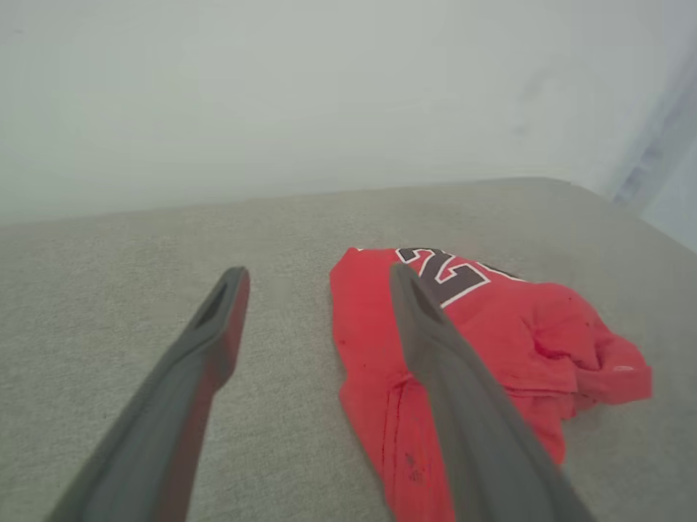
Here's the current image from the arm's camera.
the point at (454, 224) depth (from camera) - 43 cm
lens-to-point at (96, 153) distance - 48 cm
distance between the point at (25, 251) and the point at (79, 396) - 19 cm
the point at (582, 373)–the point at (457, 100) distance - 59 cm
